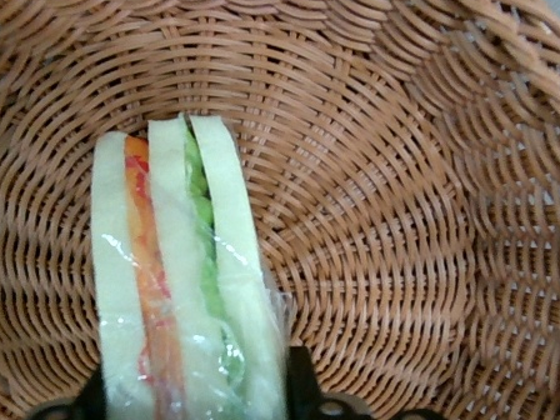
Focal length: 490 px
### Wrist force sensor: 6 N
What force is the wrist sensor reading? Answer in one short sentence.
The wrist force sensor reads 6 N.

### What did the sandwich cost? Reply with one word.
Unknown

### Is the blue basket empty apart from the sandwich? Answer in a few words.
The basket is brown, not blue; only the sandwich is visible in it.

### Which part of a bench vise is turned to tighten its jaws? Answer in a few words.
The handle on its screw

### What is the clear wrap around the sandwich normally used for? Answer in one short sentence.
It is normally used to keep food fresh and clean.

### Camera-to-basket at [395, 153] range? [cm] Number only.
19

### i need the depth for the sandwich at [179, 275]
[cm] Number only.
14

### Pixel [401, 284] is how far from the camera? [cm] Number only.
20

